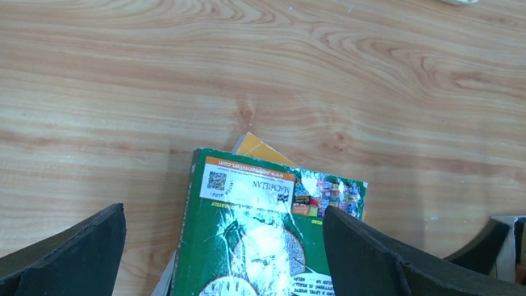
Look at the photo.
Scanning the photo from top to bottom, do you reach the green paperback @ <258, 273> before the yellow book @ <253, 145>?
No
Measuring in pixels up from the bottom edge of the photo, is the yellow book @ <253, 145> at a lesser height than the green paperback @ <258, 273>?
No
